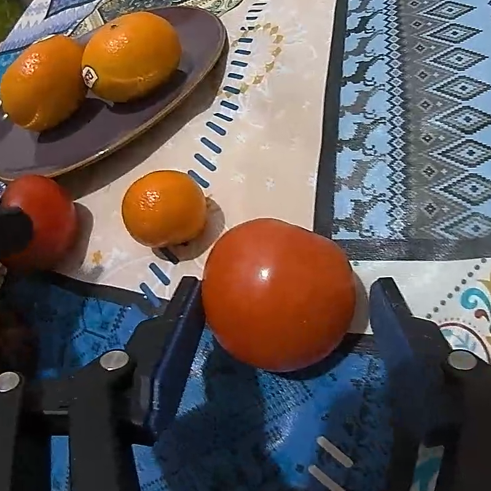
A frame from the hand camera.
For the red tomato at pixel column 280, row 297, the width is 1.7 in.
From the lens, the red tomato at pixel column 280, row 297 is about 3.7 in away.
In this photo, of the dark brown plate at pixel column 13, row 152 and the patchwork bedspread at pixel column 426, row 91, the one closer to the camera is the patchwork bedspread.
